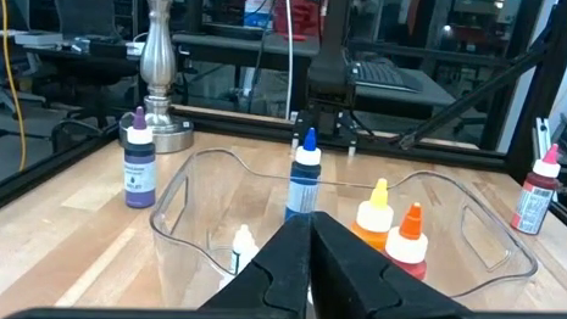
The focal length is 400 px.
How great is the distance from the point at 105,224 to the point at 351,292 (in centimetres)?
41.8

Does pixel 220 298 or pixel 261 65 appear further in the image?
pixel 261 65

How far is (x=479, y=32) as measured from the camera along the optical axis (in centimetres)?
330.7

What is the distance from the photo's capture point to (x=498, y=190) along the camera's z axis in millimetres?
668

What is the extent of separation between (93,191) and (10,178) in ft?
0.32

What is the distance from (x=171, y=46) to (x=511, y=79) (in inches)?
23.66

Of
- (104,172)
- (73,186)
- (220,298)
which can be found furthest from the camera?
(104,172)

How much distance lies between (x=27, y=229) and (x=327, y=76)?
0.49 metres

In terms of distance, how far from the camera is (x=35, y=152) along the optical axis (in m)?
2.80

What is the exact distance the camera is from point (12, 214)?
1.383 feet

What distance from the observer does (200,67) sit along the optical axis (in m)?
1.14

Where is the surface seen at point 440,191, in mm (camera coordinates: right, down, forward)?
(244, 50, 619)

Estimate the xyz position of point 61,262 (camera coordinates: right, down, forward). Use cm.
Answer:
(-20.6, 9.5, 35.8)

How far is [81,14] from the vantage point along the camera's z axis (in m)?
2.52

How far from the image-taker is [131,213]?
0.46 metres

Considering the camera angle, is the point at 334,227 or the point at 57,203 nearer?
the point at 334,227

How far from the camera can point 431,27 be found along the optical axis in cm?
334.9

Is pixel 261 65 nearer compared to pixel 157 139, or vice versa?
pixel 157 139

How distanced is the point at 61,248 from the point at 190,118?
467mm

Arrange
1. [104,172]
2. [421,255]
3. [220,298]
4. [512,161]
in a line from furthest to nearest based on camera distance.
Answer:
1. [512,161]
2. [104,172]
3. [421,255]
4. [220,298]

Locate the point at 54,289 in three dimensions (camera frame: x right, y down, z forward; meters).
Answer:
(-0.193, 0.109, 0.324)

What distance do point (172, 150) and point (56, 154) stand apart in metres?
0.17

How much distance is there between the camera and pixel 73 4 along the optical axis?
2493mm
